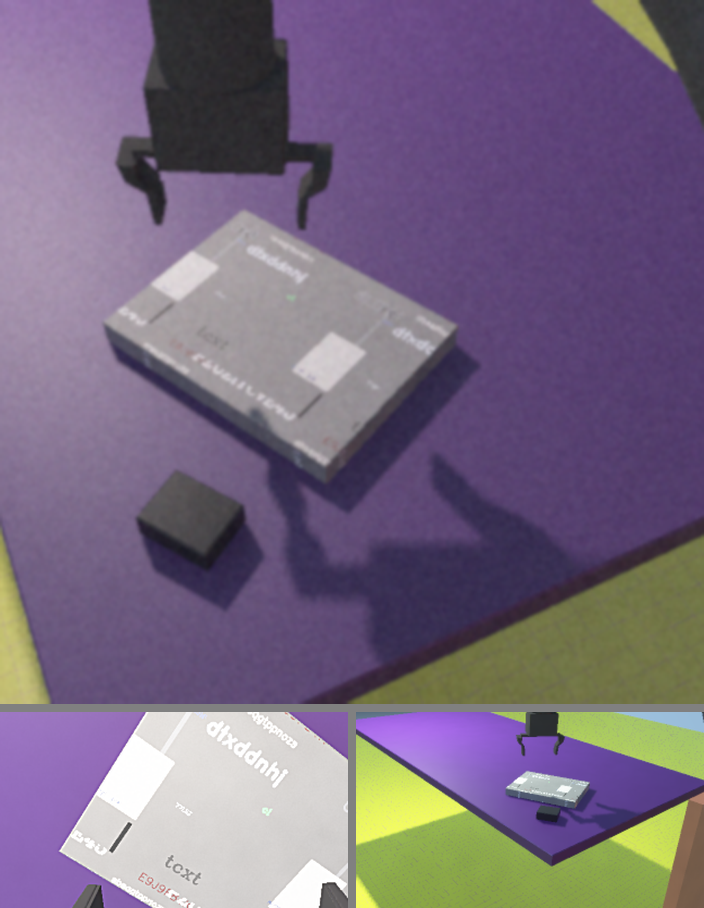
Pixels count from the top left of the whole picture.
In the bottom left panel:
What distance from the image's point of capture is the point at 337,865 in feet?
0.765

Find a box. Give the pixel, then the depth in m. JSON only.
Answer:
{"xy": [246, 818], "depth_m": 0.229}

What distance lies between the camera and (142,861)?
0.244m

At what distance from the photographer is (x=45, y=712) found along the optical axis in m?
0.242

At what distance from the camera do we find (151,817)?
0.235 meters

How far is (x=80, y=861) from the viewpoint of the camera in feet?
0.815

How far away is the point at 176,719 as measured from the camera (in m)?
0.215
